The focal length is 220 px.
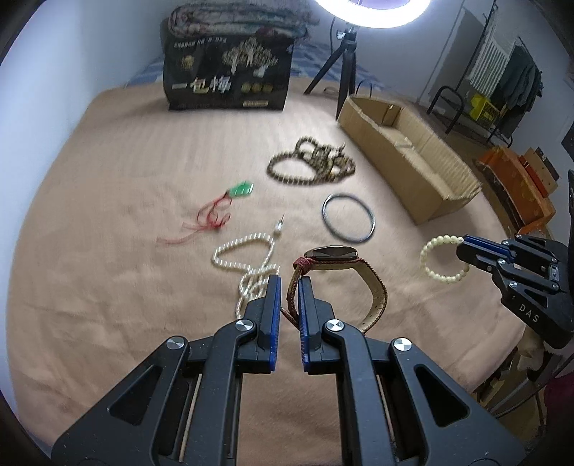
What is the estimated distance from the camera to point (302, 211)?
25.7 centimetres

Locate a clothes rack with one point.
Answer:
(517, 79)

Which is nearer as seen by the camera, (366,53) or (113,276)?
(113,276)

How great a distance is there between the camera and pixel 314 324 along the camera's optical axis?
3.19 inches

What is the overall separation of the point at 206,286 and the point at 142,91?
1.724 ft

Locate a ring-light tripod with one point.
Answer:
(344, 68)

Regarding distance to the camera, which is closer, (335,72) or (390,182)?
(390,182)

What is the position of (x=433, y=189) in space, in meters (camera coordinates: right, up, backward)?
(0.182, 0.047, -0.231)

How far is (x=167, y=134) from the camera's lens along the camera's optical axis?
0.30 m

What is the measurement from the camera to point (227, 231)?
0.23 meters

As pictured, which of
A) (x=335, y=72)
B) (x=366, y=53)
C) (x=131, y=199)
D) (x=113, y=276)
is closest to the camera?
(x=113, y=276)

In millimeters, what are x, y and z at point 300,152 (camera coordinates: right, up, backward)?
(18, 109, -311)

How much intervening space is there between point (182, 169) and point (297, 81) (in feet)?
1.41

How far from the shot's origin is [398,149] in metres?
0.26

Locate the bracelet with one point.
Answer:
[436, 244]

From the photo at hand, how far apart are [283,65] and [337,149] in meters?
0.19

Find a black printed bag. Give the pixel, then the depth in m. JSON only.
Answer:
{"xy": [226, 75], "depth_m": 0.321}

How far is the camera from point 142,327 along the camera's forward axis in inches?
6.18

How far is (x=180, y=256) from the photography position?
203 millimetres

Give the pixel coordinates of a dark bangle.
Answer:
(348, 219)

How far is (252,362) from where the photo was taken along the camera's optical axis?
0.214 ft

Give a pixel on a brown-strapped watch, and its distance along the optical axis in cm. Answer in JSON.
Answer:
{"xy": [334, 255], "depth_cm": 12.3}

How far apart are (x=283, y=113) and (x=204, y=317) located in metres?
0.37
